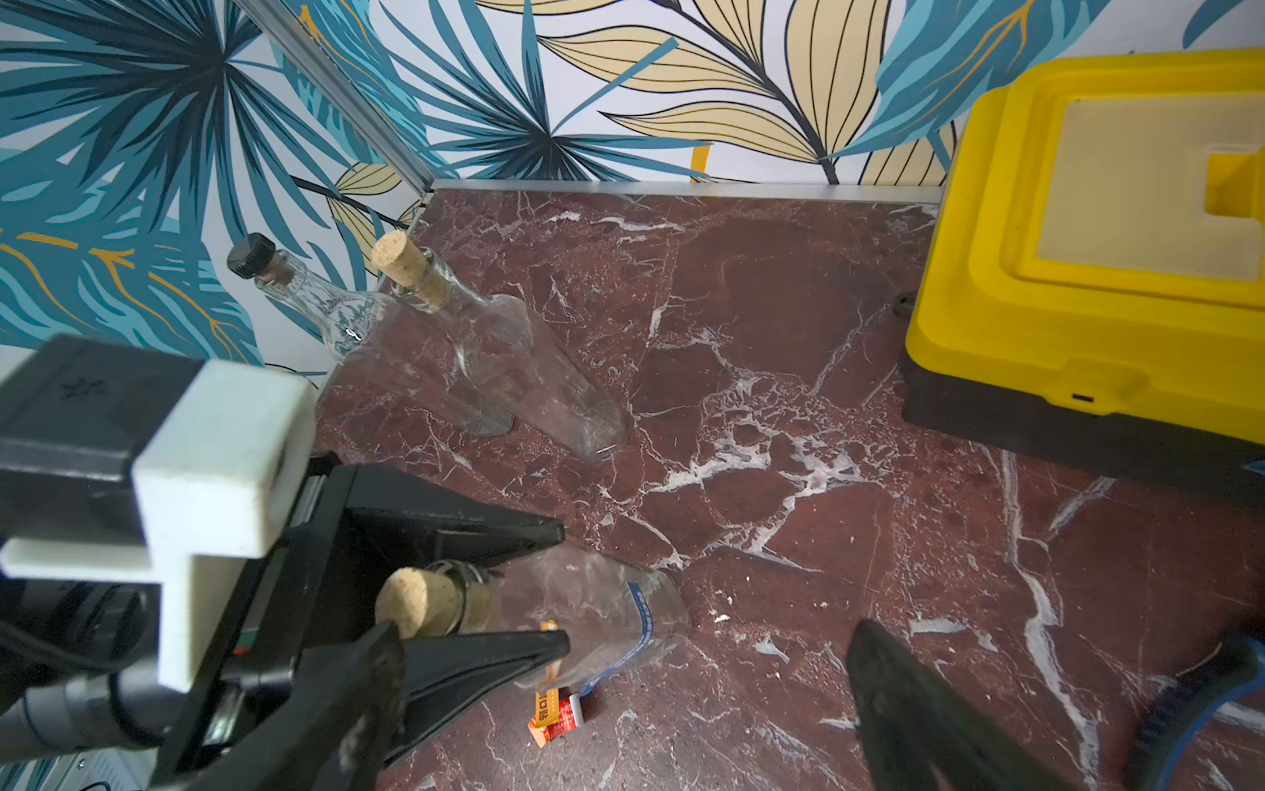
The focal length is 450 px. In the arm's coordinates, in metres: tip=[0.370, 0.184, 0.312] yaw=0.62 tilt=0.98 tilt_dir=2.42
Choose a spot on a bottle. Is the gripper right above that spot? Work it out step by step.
Bottle: at (516, 364)
Where the gripper would land: (749, 641)
Offset right in the picture: about -0.116 m
Offset up in the picture: about 0.151 m
Picture right, in the arm's axes = (cos(yaw), sin(yaw)) = (cos(0.62), sin(0.62)) = (0.814, 0.581)
Picture up, in the arm's axes = (-sin(yaw), cos(yaw)) = (-0.581, 0.814)
Move = offset right * picture right + offset up * picture up = -0.116 * (0.814, 0.581) + 0.151 * (-0.581, 0.814) = (-0.182, 0.056) m
New position = tip + move = (0.370, 0.184) + (-0.182, 0.056) = (0.188, 0.240) m
Length of the move = sqrt((-0.182)^2 + 0.056^2) = 0.190 m
Lined up (within 0.02 m)? 0.190 >= 0.02, so no
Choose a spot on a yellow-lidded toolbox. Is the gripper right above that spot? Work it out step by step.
Yellow-lidded toolbox: at (1087, 339)
Where the gripper would land: (749, 641)
Offset right in the picture: about 0.176 m
Offset up in the picture: about 0.113 m
Picture right, in the arm's axes = (cos(yaw), sin(yaw)) = (cos(0.62), sin(0.62)) = (0.814, 0.581)
Picture up, in the arm's axes = (-sin(yaw), cos(yaw)) = (-0.581, 0.814)
Move = offset right * picture right + offset up * picture up = 0.176 * (0.814, 0.581) + 0.113 * (-0.581, 0.814) = (0.078, 0.194) m
New position = tip + move = (0.370, 0.184) + (0.078, 0.194) = (0.448, 0.378) m
Length of the move = sqrt(0.078^2 + 0.194^2) = 0.209 m
Lined up (within 0.02 m)? 0.209 >= 0.02, so no
